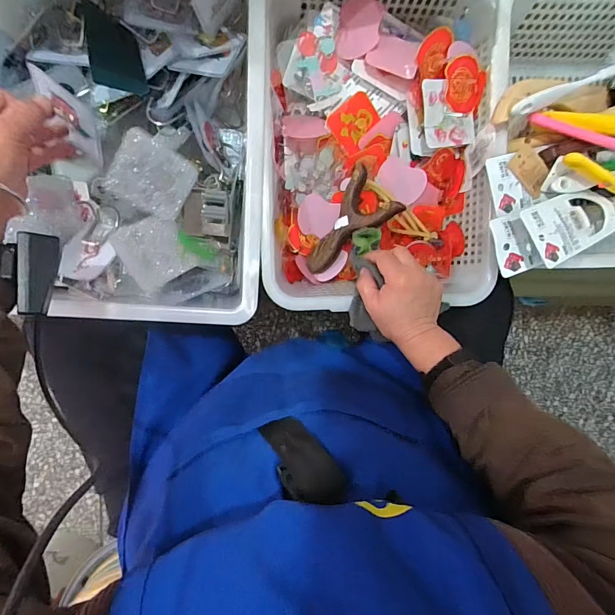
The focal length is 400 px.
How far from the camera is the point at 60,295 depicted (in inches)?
18.18

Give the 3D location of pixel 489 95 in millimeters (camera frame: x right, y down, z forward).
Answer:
(224, -259, 499)

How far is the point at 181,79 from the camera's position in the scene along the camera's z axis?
49.2 centimetres

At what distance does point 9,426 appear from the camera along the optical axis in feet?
0.893

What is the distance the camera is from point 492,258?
497mm

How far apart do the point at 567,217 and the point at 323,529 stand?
1.473ft

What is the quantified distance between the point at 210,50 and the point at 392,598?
552 mm

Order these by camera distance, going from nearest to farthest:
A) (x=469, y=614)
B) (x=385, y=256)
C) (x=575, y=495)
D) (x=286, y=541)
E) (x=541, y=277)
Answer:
(x=469, y=614), (x=286, y=541), (x=575, y=495), (x=385, y=256), (x=541, y=277)

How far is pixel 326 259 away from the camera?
1.750ft

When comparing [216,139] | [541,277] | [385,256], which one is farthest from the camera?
[541,277]

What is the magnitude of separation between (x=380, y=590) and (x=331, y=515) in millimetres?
51

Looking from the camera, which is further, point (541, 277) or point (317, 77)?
point (541, 277)

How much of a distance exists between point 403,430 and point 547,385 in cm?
91.0

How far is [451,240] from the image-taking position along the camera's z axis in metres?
0.562

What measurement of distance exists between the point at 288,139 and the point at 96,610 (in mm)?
488

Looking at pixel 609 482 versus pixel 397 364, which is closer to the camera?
pixel 609 482

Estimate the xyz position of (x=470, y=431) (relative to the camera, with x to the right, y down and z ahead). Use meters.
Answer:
(0.155, 0.118, 0.374)

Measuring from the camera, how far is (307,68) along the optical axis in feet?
1.625

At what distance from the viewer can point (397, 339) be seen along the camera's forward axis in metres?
0.447

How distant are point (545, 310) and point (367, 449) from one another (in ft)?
3.237

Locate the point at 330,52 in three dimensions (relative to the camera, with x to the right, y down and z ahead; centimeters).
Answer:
(2.8, -30.7, 49.0)

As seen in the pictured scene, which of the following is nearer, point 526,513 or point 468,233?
point 526,513

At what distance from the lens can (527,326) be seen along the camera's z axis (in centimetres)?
109.9
